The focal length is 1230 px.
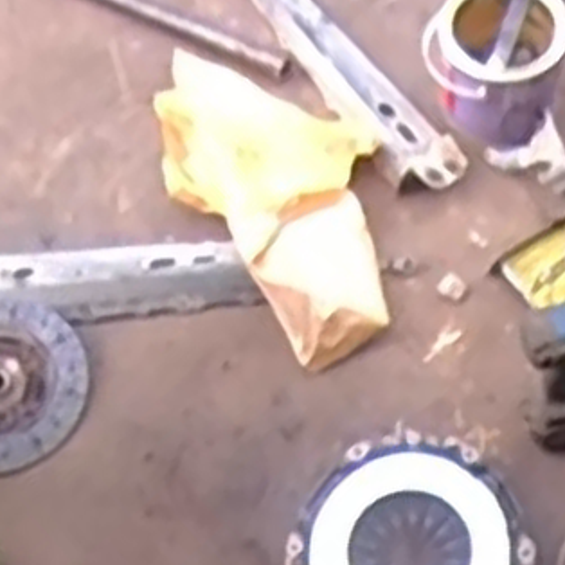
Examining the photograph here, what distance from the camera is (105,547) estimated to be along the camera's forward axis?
4.552ft

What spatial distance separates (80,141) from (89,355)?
31.8cm

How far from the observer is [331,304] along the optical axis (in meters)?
1.402

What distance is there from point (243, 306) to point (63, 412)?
24.0 cm

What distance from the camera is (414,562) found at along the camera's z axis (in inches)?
52.98

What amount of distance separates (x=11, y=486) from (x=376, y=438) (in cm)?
40.9

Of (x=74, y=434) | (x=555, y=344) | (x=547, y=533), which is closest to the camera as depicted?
(x=555, y=344)

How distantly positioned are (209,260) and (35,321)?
214mm

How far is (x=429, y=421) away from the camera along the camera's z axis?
1.416 m

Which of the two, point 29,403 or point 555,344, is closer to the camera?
point 555,344

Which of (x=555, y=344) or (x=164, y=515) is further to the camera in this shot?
(x=164, y=515)

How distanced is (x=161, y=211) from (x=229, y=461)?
333 millimetres

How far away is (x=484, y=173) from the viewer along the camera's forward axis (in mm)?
1539

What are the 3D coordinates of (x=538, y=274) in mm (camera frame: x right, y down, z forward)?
(308, -9, 1462)

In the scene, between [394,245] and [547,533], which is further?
[394,245]

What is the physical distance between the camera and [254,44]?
1698 mm

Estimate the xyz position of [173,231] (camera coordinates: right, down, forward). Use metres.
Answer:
(-0.131, -0.063, 1.515)

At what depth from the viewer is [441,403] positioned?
1.422m

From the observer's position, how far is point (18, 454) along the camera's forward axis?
143.2 centimetres

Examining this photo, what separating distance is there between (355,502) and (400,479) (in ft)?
0.179

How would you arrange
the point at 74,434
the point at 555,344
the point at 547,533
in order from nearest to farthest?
the point at 555,344, the point at 547,533, the point at 74,434

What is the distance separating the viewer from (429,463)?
1.338 metres

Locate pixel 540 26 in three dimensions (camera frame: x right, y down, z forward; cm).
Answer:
(32.7, -32.5, 152.8)
